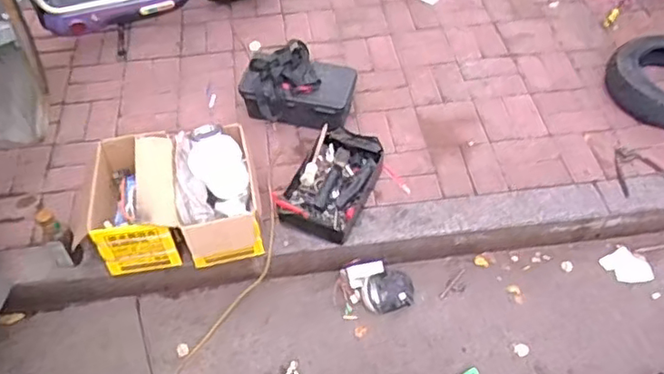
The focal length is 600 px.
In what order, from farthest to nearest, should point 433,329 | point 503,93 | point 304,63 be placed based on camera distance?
1. point 503,93
2. point 304,63
3. point 433,329

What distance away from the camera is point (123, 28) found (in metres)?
2.051

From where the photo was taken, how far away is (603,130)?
5.918 feet

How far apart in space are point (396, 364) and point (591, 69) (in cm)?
118.7

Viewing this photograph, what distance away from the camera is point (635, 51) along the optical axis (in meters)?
1.854

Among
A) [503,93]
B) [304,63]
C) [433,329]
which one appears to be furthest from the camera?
[503,93]

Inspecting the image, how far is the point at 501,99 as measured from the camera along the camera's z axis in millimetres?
1946

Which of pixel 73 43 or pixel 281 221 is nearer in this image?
pixel 281 221

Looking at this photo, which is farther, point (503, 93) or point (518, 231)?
point (503, 93)

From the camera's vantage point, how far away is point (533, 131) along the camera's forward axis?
1855 millimetres

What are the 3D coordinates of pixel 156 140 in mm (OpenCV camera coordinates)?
(-467, -124, 1595)

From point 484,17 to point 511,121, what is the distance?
0.485 m

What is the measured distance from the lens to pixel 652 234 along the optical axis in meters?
1.727

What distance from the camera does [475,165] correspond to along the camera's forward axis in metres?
1.791

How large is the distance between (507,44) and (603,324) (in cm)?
97.2

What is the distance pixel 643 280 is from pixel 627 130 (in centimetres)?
44.6

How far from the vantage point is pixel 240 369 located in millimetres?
1536

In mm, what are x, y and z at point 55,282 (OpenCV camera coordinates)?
(-736, 255, 1601)

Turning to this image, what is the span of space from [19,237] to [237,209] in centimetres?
64.8

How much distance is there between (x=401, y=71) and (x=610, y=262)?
0.880 meters

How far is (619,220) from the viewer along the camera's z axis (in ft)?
5.521

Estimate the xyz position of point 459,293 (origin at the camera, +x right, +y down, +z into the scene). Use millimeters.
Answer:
(354, 296, 1672)
